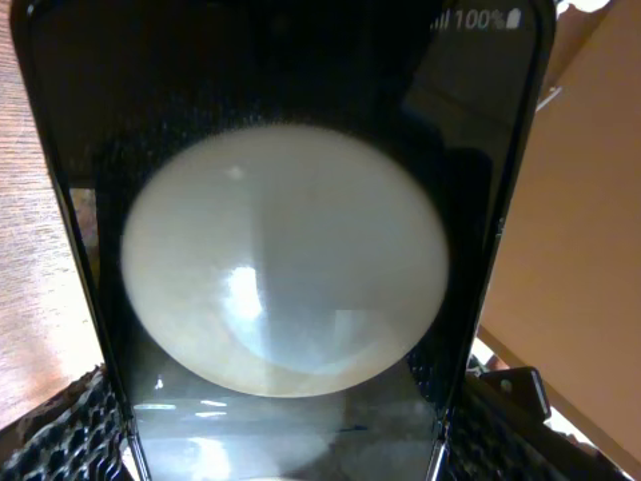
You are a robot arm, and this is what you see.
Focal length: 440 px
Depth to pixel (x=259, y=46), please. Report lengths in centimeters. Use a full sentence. The distance between the lens and pixel (x=259, y=46) is 6.1 centimeters.
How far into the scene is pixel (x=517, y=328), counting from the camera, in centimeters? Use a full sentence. Along the camera's viewing axis, pixel (x=517, y=328) is 87.5 centimeters out.
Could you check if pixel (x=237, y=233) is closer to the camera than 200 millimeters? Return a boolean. True
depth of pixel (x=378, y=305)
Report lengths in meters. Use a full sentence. Pixel (x=378, y=305) has a depth from the camera of 0.082 meters.
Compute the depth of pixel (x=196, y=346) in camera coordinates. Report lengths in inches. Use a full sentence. The z-distance from the camera to pixel (x=196, y=346) is 3.3 inches.
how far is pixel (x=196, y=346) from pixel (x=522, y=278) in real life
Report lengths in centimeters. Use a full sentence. As the crow flies, pixel (x=522, y=278) to pixel (x=196, y=346) is 88.0 centimeters.
